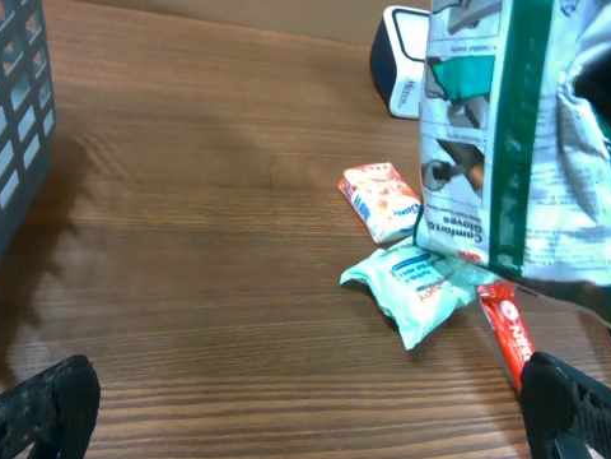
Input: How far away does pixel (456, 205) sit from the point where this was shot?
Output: 257 millimetres.
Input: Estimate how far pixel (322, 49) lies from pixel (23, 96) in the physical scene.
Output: 422 millimetres.
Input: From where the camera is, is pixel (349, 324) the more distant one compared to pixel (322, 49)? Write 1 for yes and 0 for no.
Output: 0
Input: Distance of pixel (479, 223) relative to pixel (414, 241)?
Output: 62 millimetres.
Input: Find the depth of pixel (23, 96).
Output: 254 millimetres.
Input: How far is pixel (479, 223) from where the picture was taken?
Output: 251 millimetres.
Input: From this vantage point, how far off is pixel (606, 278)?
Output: 217 millimetres.
